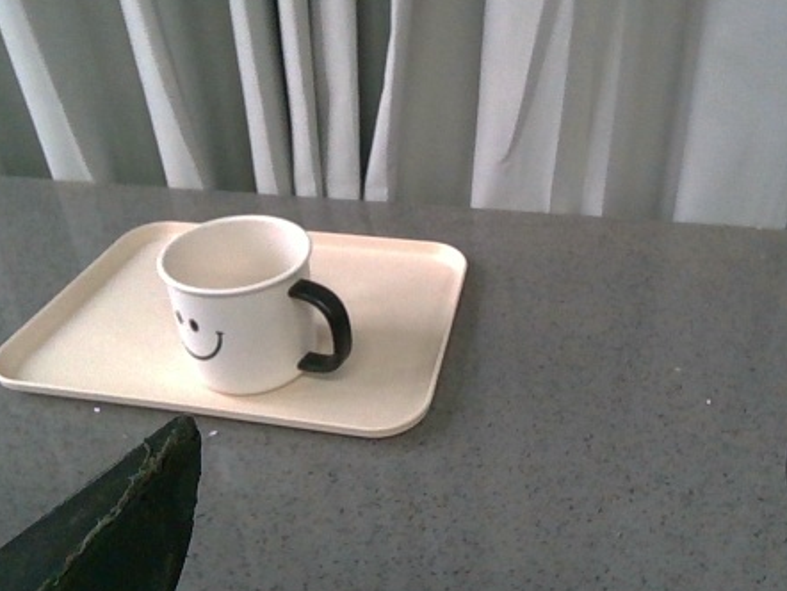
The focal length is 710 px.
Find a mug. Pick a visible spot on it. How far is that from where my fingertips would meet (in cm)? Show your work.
Where the fingertips would meet: pixel (492, 440), depth ≈ 10.0 cm
Mug: pixel (235, 301), depth ≈ 41.9 cm
Ahead = object depth − fingertip depth = 41.9 − 10.0 = 31.9 cm
Right of the fingertips ≈ -12.7 cm
Down from the fingertips ≈ -1.0 cm
Straight-line distance = √(ahead² + right² + down²) = √(31.9² + (-12.7)² + (-1.0)²) = 34.3 cm
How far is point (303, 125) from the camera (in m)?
0.670
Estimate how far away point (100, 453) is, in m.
0.422
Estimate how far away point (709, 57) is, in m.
0.568
